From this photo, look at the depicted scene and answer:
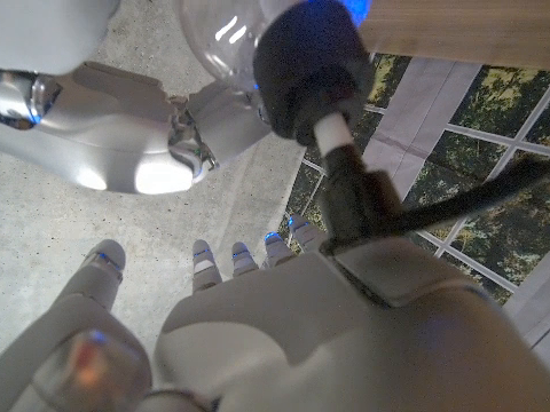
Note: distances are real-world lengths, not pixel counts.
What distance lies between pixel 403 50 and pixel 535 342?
1.832 feet

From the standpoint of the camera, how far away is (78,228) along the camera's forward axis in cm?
67.1

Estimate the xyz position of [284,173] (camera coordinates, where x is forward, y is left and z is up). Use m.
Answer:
(0.937, -0.028, 0.107)

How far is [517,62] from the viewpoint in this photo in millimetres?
492

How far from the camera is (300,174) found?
3.067ft

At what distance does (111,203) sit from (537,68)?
93.5 cm

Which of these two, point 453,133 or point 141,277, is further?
point 141,277

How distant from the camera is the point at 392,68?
701 millimetres

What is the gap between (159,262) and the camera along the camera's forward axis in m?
0.866

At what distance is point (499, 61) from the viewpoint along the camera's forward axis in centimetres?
51.1

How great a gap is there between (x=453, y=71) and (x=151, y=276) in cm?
98.8

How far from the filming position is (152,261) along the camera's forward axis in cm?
84.9

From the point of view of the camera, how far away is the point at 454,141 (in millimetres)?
574

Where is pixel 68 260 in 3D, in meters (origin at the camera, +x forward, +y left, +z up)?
(0.698, 0.632, -0.153)

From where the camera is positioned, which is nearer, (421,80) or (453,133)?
(453,133)

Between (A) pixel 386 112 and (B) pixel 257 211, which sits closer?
(A) pixel 386 112

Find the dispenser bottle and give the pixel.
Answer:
(267, 47)

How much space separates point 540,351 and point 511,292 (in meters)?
0.081
